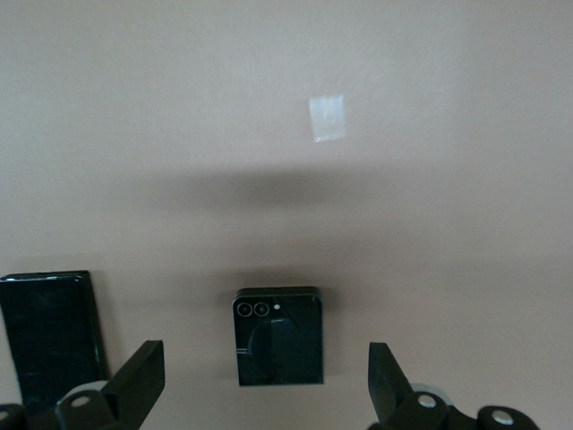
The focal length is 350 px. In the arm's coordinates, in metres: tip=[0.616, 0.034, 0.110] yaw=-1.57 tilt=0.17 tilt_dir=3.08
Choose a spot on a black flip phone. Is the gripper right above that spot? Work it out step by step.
Black flip phone: at (278, 336)
Spot straight below the gripper: (277, 259)
Offset right in the picture ≈ 0.000 m
Offset up in the picture ≈ -0.056 m
Picture right, in the arm's axes = (cos(yaw), sin(yaw)) = (cos(-1.57), sin(-1.57)) = (0.001, -1.000)
Picture up, in the arm's axes = (-sin(yaw), cos(yaw)) = (1.000, 0.001)
Move = offset right · picture right + offset up · picture up = 0.000 · (0.001, -1.000) + (-0.056) · (1.000, 0.001) = (-0.056, 0.000) m
Goal = tip + move = (0.616, 0.034) + (-0.056, 0.000) = (0.560, 0.034) m
Length of the move = √((-0.056)² + 0.000²) = 0.056 m
Lined up (within 0.02 m)? 0.056 ≥ 0.02, so no
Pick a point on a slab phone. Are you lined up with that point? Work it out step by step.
Slab phone: at (49, 336)
Spot straight below the gripper: (277, 259)
Offset right in the picture ≈ -0.189 m
Offset up in the picture ≈ -0.059 m
Picture right, in the arm's axes = (cos(yaw), sin(yaw)) = (cos(-1.57), sin(-1.57)) = (0.001, -1.000)
Picture up, in the arm's axes = (-sin(yaw), cos(yaw)) = (1.000, 0.001)
Move = offset right · picture right + offset up · picture up = -0.189 · (0.001, -1.000) + (-0.059) · (1.000, 0.001) = (-0.059, 0.189) m
Goal = tip + move = (0.616, 0.034) + (-0.059, 0.189) = (0.557, 0.223) m
Length of the move = √((-0.059)² + 0.189²) = 0.198 m
Lined up (within 0.02 m)? 0.198 ≥ 0.02, so no
